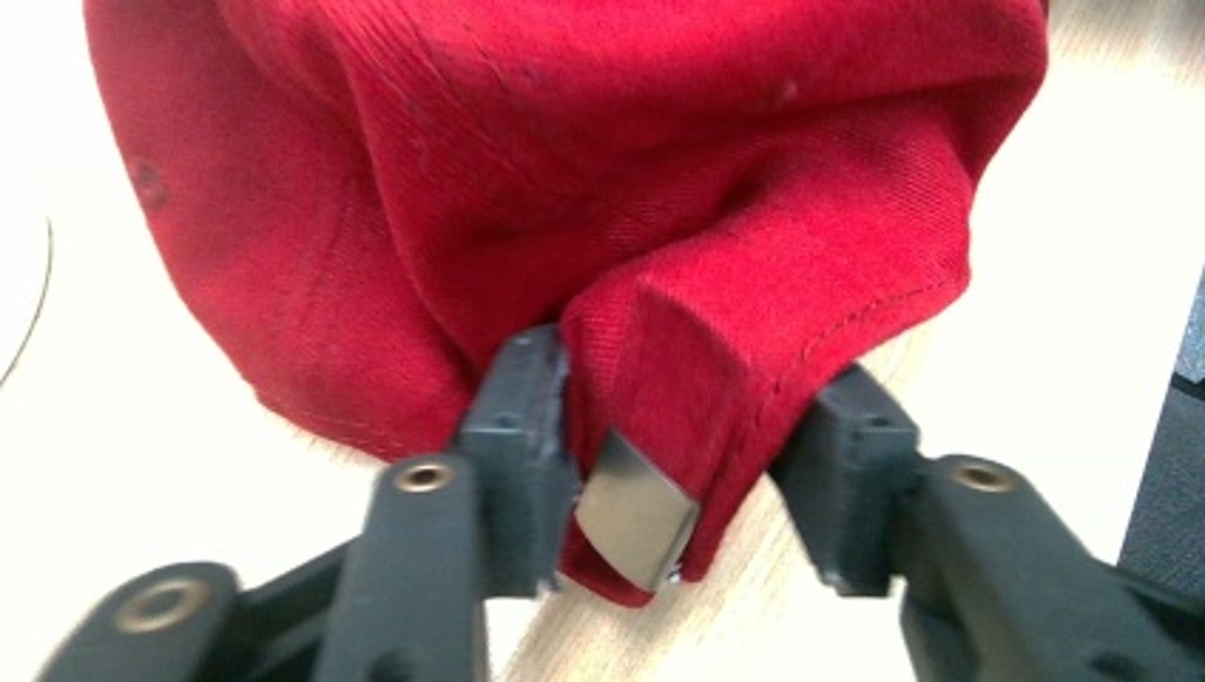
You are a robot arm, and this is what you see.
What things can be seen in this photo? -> Red cloth item, metal clasp, gripper fingers, pale wooden surface
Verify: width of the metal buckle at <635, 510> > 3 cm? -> No
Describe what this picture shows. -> A dark two-fingered gripper is around a narrow part of a red fabric item with a shiny metal piece, over a pale wooden surface.
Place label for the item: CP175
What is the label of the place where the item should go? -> CP175
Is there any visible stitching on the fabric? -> Yes, there is.
